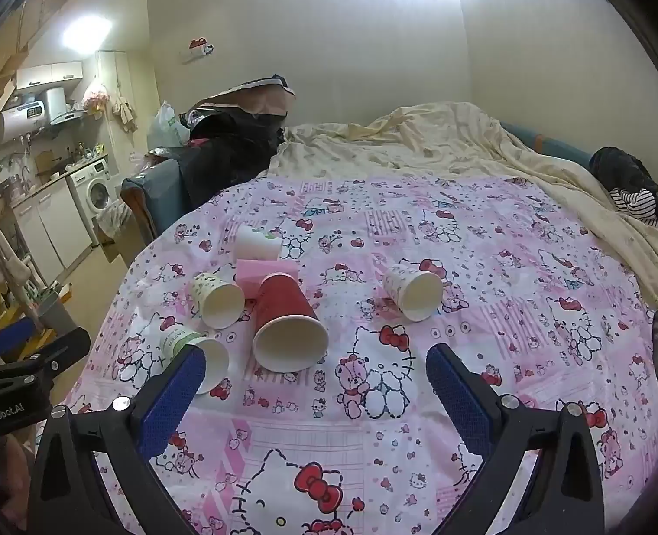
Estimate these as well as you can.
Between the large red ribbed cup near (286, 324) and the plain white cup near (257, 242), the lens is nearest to the large red ribbed cup.
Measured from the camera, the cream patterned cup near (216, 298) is 336 mm away.
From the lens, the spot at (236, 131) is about 1024 mm away.
